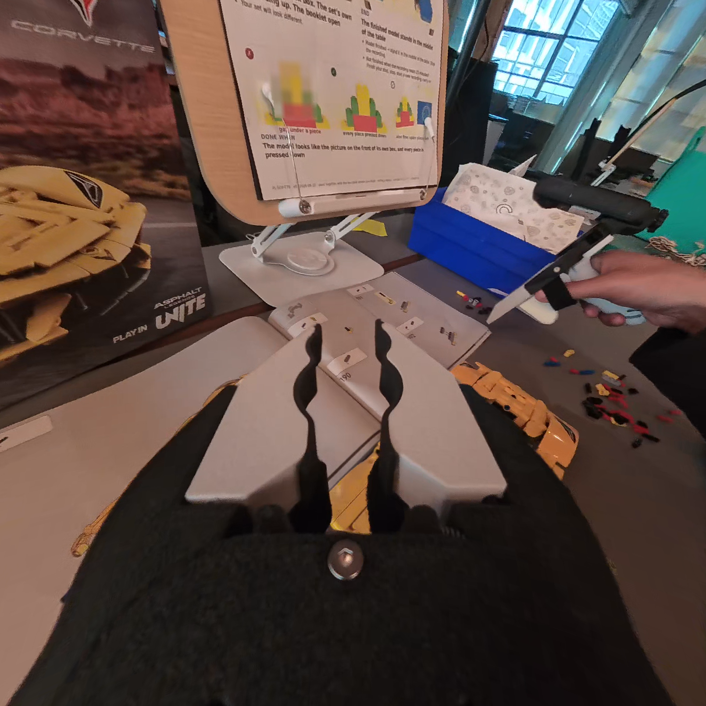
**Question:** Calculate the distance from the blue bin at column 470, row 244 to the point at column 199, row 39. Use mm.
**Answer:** 434 mm

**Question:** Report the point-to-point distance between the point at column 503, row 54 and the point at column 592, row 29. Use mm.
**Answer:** 1222 mm

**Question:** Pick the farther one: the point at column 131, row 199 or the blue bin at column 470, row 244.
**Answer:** The blue bin at column 470, row 244

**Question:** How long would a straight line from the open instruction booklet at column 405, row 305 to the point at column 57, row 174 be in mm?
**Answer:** 370 mm

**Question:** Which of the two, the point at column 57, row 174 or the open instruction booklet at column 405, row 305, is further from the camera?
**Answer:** The open instruction booklet at column 405, row 305

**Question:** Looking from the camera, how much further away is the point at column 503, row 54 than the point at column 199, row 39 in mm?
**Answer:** 4733 mm

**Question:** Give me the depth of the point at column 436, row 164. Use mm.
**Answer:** 418 mm

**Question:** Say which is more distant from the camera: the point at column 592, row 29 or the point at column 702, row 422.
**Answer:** The point at column 592, row 29

